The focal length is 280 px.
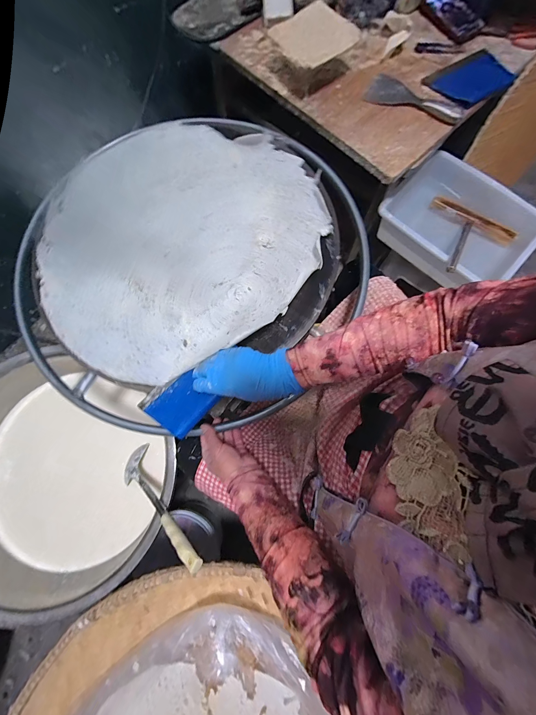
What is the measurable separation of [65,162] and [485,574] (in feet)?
3.992

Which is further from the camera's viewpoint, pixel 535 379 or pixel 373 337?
pixel 373 337

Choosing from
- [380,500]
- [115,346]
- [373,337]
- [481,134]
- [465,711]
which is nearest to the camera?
[465,711]

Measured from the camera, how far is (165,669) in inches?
19.58

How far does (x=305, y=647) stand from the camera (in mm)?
287

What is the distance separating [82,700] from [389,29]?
1582 mm

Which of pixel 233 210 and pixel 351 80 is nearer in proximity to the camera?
pixel 233 210

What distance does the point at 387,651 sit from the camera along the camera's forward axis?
0.203 metres

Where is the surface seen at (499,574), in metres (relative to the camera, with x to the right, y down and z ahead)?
(0.128, 0.120, 0.156)

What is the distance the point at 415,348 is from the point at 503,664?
0.257 metres

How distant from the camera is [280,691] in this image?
47.5 cm

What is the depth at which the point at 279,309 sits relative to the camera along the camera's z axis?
17.80 inches

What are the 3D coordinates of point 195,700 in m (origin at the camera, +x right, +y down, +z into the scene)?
(-0.127, 0.595, 0.485)

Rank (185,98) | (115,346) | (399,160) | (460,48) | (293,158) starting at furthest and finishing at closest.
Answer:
1. (185,98)
2. (460,48)
3. (399,160)
4. (293,158)
5. (115,346)

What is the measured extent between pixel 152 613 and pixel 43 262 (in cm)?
71.6

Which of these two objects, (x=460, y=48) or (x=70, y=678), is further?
(x=460, y=48)

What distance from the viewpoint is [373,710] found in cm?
21.0

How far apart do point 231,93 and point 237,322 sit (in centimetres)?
95.0

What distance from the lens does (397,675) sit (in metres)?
0.187

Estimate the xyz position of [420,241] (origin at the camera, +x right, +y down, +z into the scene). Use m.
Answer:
(0.390, -0.296, 0.725)

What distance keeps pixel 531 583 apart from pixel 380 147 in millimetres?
752

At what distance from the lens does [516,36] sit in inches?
27.93

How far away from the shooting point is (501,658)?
5.28 inches
